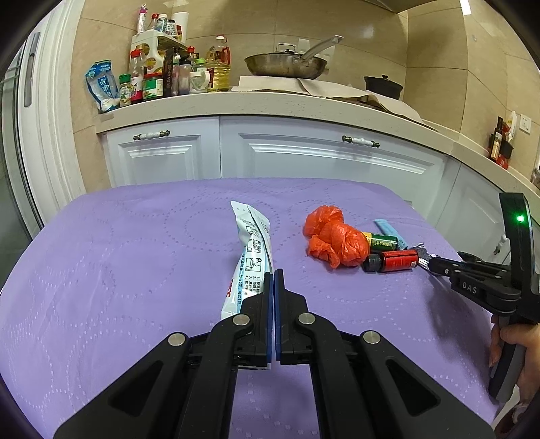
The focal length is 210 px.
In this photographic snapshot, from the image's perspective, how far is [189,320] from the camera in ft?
0.50

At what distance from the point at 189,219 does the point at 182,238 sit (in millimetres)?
42

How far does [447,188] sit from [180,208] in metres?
0.85

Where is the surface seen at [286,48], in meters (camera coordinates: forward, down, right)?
(0.554, -0.660, 0.048)

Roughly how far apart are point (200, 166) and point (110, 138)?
1.080 ft

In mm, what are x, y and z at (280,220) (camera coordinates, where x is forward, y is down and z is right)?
(288, -10, 11)

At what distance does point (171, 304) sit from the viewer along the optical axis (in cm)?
16.4

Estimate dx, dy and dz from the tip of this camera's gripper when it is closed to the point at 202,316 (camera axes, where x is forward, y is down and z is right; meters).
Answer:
(0.028, 0.042, -0.061)

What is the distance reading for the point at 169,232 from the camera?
246mm

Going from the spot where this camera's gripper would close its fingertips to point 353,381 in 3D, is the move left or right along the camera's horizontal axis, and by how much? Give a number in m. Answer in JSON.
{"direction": "right", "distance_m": 0.024}

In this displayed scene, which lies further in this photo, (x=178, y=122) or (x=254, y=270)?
(x=178, y=122)

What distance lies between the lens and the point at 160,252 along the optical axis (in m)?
0.22

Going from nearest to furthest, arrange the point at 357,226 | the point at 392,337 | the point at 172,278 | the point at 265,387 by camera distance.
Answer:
the point at 265,387 → the point at 392,337 → the point at 172,278 → the point at 357,226

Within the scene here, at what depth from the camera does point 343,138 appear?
499 mm

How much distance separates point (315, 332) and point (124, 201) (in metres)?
0.38

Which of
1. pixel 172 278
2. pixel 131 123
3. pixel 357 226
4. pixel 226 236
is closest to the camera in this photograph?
pixel 172 278

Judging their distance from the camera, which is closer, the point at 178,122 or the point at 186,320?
the point at 186,320

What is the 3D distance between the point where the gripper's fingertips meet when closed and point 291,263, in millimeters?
93

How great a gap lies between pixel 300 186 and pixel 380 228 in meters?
0.17

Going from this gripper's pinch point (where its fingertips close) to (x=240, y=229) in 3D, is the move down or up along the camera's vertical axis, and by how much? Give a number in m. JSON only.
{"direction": "up", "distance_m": 0.033}

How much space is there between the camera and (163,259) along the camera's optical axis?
0.681 ft

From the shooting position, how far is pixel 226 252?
8.99 inches

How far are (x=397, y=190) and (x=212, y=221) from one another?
63.1cm

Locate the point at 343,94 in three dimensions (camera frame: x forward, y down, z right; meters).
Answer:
(0.485, -0.384, 0.202)

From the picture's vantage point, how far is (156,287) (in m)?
0.18

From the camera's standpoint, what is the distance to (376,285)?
0.20m

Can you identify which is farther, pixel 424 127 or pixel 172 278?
pixel 424 127
